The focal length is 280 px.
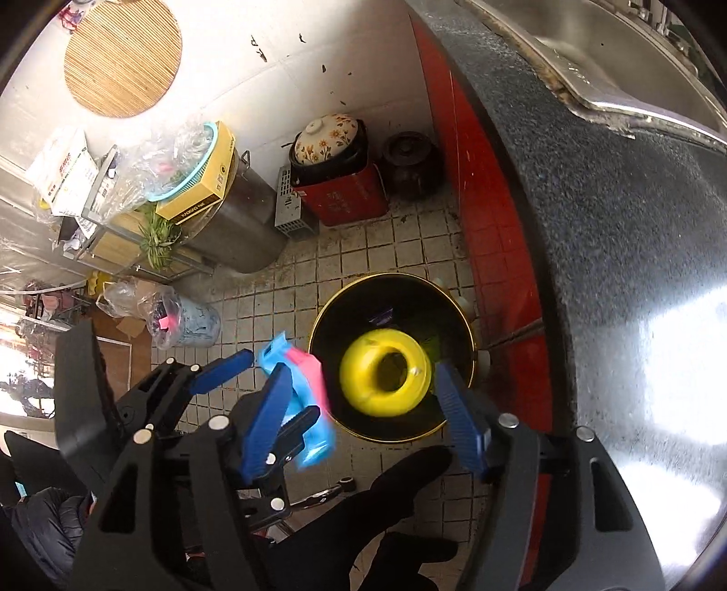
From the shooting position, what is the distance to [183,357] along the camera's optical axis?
1.161m

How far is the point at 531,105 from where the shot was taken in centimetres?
11.8

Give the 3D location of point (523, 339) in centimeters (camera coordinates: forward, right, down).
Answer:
(27.7, 17.8, 4.7)

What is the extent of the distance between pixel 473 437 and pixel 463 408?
0.54 inches

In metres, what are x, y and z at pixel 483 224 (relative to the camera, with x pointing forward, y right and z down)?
(0.424, 0.195, -0.122)

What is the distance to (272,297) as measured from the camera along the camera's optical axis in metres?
1.060

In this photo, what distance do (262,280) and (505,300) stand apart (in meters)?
0.961

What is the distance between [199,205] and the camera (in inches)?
27.99

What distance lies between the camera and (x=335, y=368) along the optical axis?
0.466m

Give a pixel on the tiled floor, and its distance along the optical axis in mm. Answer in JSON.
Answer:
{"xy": [372, 245], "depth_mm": 983}

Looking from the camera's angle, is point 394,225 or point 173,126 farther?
point 394,225

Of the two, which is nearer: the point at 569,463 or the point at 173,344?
the point at 569,463

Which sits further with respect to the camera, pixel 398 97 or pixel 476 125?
pixel 398 97

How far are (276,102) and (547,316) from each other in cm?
96.0

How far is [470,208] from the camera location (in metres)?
0.541

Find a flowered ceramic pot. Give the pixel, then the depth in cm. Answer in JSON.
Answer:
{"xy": [330, 138], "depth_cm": 71.8}

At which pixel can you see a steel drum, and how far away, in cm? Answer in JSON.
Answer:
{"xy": [240, 227], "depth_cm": 86.5}

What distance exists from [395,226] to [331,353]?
64.2 centimetres

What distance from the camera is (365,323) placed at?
1.772ft

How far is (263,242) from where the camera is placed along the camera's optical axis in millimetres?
990

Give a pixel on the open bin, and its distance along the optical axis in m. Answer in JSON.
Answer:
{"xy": [336, 313], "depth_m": 0.442}

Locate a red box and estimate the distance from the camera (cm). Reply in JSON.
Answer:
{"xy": [345, 199], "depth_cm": 87.8}

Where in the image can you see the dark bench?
(626,217)
